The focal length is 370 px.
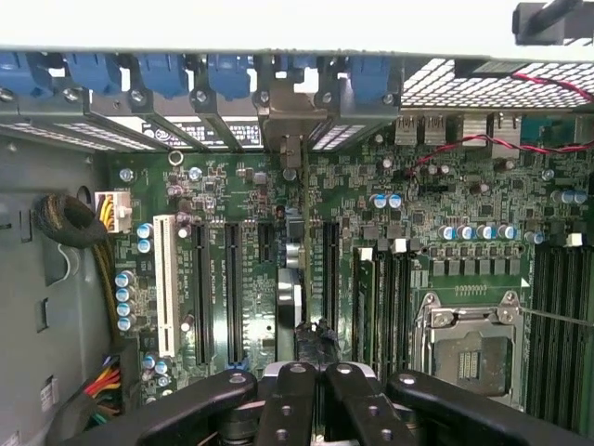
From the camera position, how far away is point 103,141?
176mm

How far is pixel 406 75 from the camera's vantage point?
14.1cm

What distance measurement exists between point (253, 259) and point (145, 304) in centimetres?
7.4

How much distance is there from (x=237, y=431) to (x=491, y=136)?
7.81 inches

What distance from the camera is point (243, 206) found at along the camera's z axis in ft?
0.751

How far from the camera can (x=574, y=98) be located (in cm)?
18.0

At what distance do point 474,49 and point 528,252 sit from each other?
208 millimetres

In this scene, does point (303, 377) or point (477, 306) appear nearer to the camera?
point (303, 377)

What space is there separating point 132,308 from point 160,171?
86mm

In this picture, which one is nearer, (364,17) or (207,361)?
(364,17)

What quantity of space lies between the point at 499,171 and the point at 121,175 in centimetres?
23.9

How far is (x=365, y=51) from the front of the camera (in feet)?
0.260

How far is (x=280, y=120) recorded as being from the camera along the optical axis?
12.2 centimetres

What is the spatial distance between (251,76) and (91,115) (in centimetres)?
5.6

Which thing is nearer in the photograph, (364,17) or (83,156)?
(364,17)

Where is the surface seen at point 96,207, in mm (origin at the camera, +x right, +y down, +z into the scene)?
(-108, -11, 196)

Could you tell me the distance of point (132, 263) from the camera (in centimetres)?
22.7

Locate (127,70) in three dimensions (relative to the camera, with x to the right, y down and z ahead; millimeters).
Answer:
(-52, -49, 113)

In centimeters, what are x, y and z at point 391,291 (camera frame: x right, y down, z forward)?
(6.2, 4.1, 23.7)

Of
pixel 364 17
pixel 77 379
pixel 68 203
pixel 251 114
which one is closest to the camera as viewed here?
pixel 364 17

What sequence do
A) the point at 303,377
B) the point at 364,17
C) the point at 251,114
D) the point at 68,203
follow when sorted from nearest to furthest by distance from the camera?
the point at 364,17 < the point at 303,377 < the point at 251,114 < the point at 68,203

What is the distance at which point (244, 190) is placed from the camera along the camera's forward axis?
0.228 meters

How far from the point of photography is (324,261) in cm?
23.4
